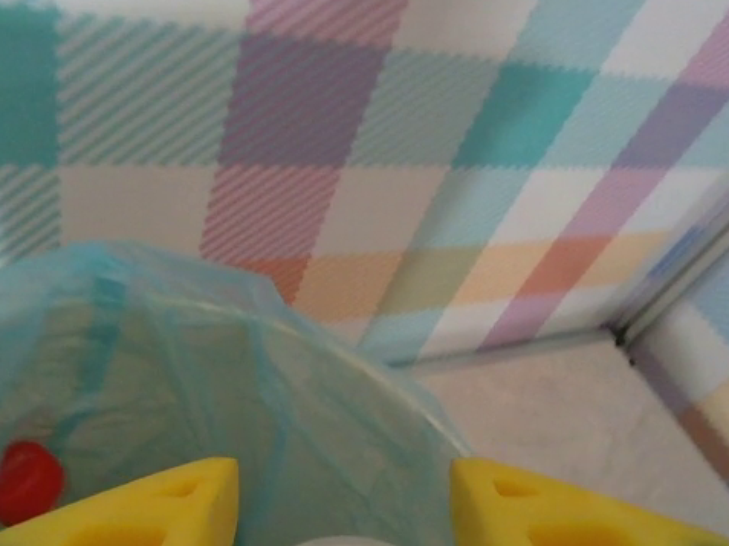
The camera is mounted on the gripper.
<question>Where along the depth axis is point (226, 144), counting from the camera, in millimeters?</question>
<answer>350</answer>
<question>Report the depth value at point (503, 485). Give it in millimeters.</question>
<answer>81</answer>
<question>How much distance separates the camera from point (326, 176), in millimeters?</question>
<answer>403</answer>
<question>How far does point (503, 485) sit from point (298, 461), in millimeters?</question>
<answer>179</answer>
<question>point (298, 461) further than 160 millimeters from cam
Write 1 for yes and 0 for no.</question>
<answer>1</answer>
<question>How much distance separates the camera from point (622, 126), in millimeters?</question>
<answer>491</answer>
<question>Point (14, 451) is less than 100 millimeters from camera, true? Write 1 for yes and 0 for no.</question>
<answer>0</answer>
